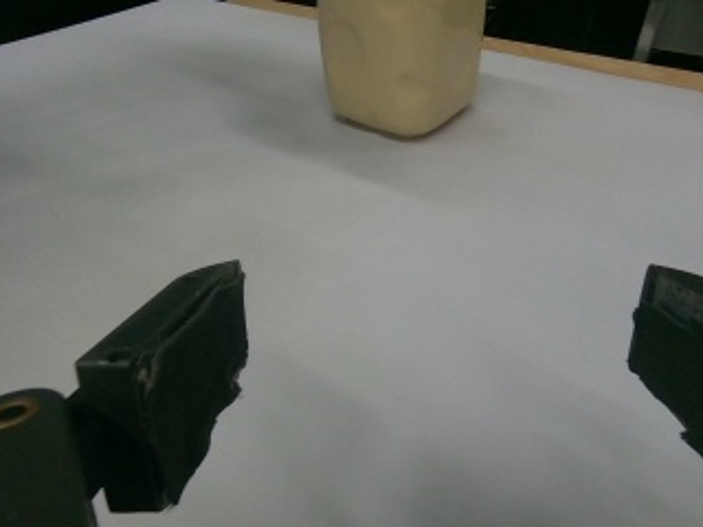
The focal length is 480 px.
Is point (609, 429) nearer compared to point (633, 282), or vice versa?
point (609, 429)

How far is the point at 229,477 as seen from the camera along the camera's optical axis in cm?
14.9

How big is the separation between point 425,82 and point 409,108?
1.7cm

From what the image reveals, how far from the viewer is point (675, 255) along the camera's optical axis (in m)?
0.20

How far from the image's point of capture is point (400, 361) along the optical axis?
0.574 feet

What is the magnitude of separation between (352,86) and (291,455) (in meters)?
0.22

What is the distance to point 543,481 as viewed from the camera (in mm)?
137

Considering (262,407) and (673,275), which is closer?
(673,275)

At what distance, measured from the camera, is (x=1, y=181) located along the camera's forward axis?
0.981ft

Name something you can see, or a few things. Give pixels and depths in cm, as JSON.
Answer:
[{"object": "cup", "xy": [403, 58], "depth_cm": 25.8}]

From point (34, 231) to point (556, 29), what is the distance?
1705mm

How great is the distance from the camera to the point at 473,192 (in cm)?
25.1

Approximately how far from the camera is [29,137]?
341 millimetres

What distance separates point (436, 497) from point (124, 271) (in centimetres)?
16.9

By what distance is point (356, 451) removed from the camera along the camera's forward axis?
0.15 m

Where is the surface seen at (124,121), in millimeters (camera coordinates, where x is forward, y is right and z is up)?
(350, -159, 100)

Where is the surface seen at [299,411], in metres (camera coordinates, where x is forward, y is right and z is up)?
(0.163, -0.017, -0.050)

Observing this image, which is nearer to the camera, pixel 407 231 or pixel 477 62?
pixel 407 231
